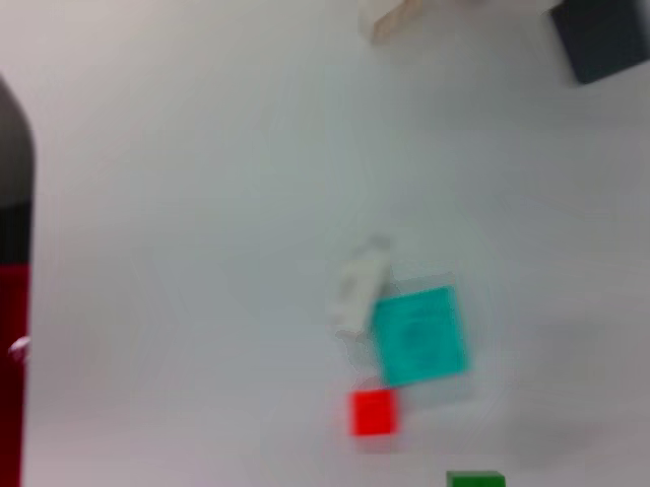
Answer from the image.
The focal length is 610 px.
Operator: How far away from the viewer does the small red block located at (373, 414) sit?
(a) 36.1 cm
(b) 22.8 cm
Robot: (b) 22.8 cm
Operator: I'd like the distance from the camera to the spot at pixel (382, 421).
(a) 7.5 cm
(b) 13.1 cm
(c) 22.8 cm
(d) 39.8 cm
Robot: (c) 22.8 cm
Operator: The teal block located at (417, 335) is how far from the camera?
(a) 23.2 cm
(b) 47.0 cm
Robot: (a) 23.2 cm
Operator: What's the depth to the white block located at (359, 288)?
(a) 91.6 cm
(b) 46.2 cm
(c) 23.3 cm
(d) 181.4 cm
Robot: (c) 23.3 cm
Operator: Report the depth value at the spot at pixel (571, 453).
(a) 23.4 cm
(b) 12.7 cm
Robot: (a) 23.4 cm
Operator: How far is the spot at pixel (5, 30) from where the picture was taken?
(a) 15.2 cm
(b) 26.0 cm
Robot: (b) 26.0 cm
